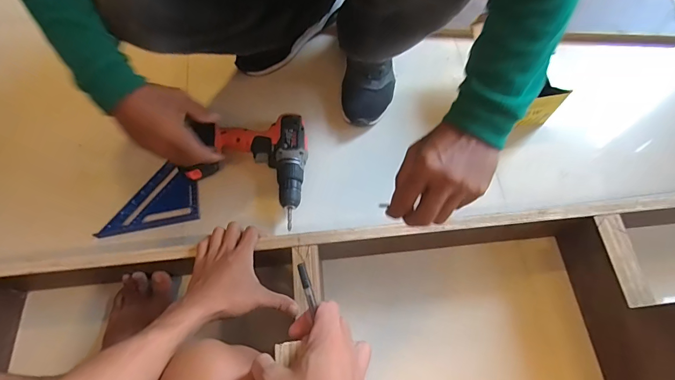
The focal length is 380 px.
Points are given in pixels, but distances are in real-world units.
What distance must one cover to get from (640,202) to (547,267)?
174mm

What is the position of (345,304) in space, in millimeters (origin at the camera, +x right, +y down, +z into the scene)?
(13, 198, 652)

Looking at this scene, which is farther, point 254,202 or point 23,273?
point 254,202

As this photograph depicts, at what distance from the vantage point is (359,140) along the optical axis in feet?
2.479

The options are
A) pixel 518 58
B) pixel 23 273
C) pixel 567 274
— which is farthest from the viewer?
pixel 567 274

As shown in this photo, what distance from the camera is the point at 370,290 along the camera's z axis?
65.1 cm

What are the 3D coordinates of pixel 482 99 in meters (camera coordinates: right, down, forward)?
(0.151, -0.094, 0.392)

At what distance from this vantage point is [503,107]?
0.387m

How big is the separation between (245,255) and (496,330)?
0.426 metres

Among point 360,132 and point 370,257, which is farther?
point 360,132

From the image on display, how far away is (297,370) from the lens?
30.4 cm

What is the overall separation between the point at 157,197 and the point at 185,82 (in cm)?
26.0

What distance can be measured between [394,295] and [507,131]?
35.3 centimetres

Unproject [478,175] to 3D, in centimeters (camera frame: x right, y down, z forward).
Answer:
(14.5, -1.5, 38.8)

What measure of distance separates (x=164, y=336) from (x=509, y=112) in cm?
41.9

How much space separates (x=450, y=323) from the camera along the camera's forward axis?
24.94 inches

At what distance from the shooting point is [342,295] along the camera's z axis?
0.653 m

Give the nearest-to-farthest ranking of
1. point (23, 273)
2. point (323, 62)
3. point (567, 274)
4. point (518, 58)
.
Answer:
point (518, 58) < point (23, 273) < point (567, 274) < point (323, 62)

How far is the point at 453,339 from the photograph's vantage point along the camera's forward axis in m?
0.629

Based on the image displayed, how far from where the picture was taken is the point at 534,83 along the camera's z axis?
15.20 inches

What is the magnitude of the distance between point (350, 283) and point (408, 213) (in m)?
0.280

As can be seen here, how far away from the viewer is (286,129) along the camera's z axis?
2.316ft

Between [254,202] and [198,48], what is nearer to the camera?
[198,48]
